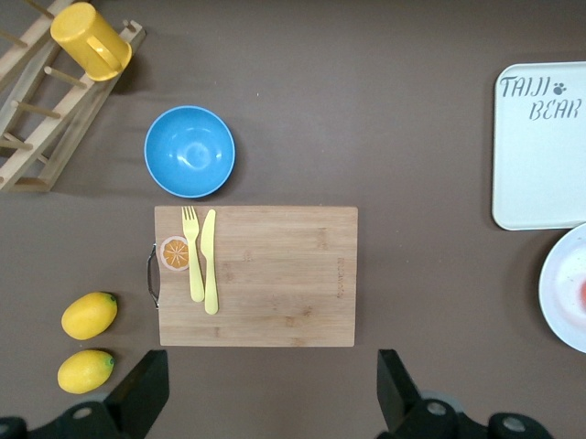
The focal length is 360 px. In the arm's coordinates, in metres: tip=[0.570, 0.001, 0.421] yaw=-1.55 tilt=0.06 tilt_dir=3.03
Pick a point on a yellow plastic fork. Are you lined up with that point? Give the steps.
Yellow plastic fork: pixel (189, 217)
Where the gripper would land: (291, 225)
Gap right in the image ≈ -0.162 m
Gap up in the image ≈ 0.017 m
Image right, in the arm's axes = (cos(yaw), sin(yaw)) = (cos(-1.55), sin(-1.55)) = (0.021, -1.000)
Image up, in the arm's axes = (-sin(yaw), cos(yaw)) = (1.000, 0.021)
Move = gap right · image right + gap up · image up = -0.162 · (0.021, -1.000) + 0.017 · (1.000, 0.021) = (0.014, 0.162) m
Goal = tip + move = (0.570, 0.001) + (0.014, 0.162) = (0.584, 0.163) m
Distance to move = √(0.014² + 0.162²) = 0.163 m
Lined up (within 0.02 m)? 0.163 ≥ 0.02, so no
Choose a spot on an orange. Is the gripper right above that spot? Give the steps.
Orange: pixel (174, 247)
Where the gripper would land: (291, 225)
Gap right in the image ≈ -0.190 m
Gap up in the image ≈ -0.032 m
Image right, in the arm's axes = (cos(yaw), sin(yaw)) = (cos(-1.55), sin(-1.55)) = (0.021, -1.000)
Image up, in the arm's axes = (-sin(yaw), cos(yaw)) = (1.000, 0.021)
Move = gap right · image right + gap up · image up = -0.190 · (0.021, -1.000) + (-0.032) · (1.000, 0.021) = (-0.036, 0.189) m
Goal = tip + move = (0.570, 0.001) + (-0.036, 0.189) = (0.534, 0.190) m
Distance to move = √((-0.036)² + 0.189²) = 0.192 m
Lined up (within 0.02 m)? 0.192 ≥ 0.02, so no
